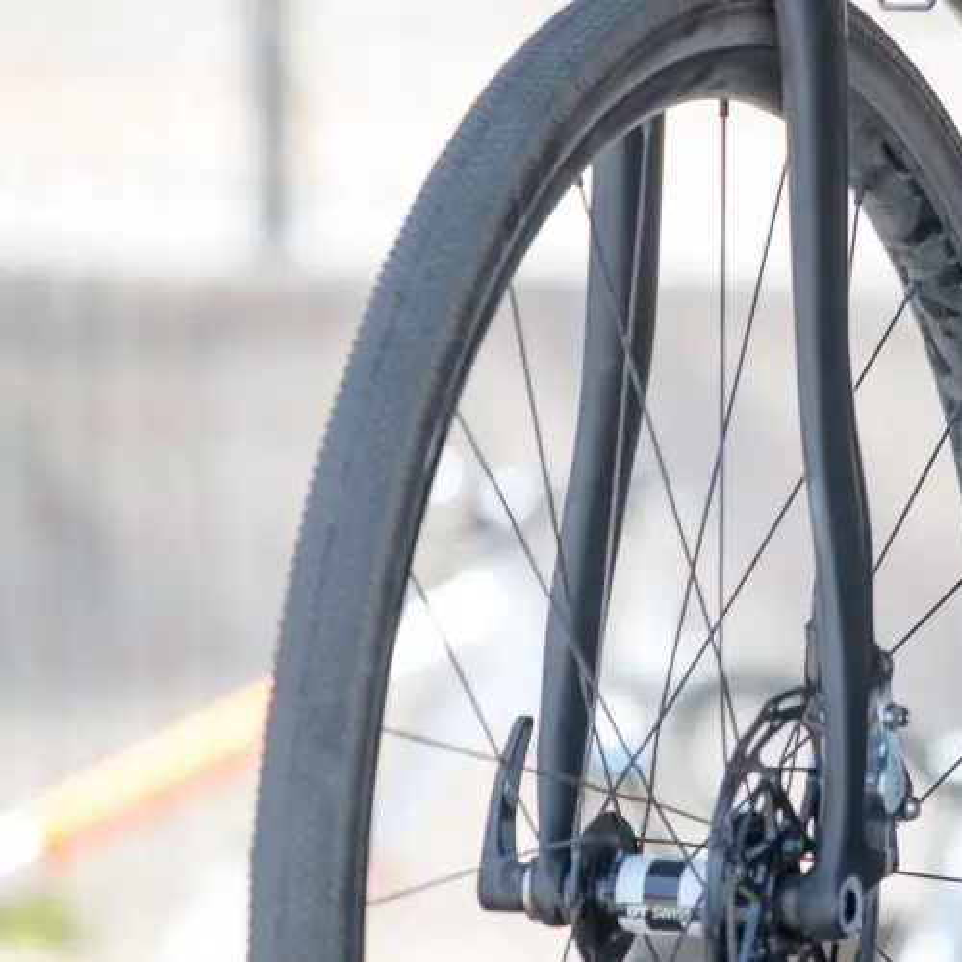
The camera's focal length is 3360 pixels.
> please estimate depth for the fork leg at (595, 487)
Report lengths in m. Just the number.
1.27
